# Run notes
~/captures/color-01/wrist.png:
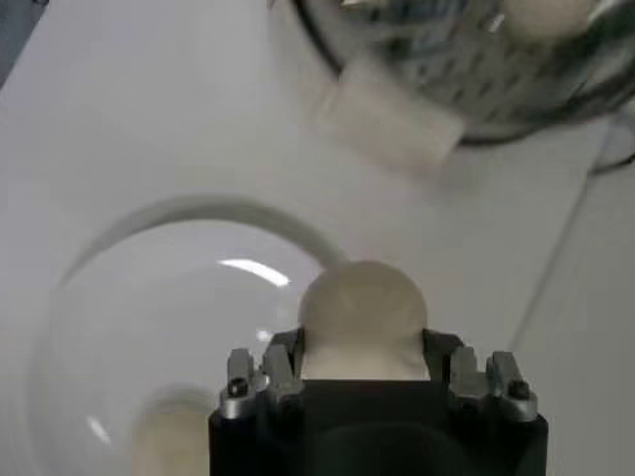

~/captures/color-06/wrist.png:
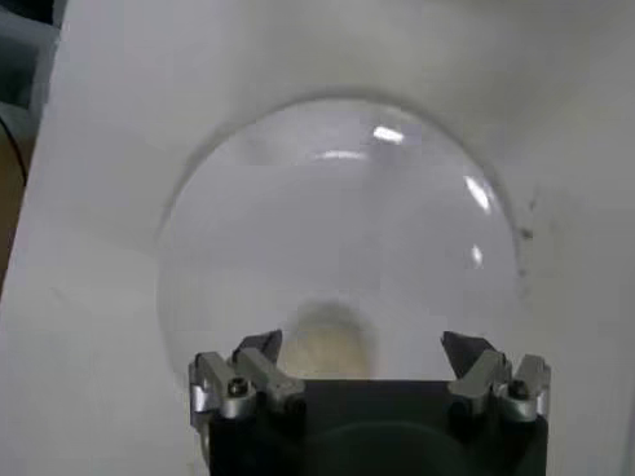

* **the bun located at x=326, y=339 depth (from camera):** 0.378m
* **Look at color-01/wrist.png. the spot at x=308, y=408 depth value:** 0.146m
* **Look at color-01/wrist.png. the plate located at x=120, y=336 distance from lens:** 0.425m
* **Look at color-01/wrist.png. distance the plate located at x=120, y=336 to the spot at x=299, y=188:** 0.231m
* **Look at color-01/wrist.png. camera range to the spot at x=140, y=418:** 0.431m
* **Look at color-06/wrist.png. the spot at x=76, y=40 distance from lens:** 0.373m
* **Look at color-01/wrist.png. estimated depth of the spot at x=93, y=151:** 0.416m
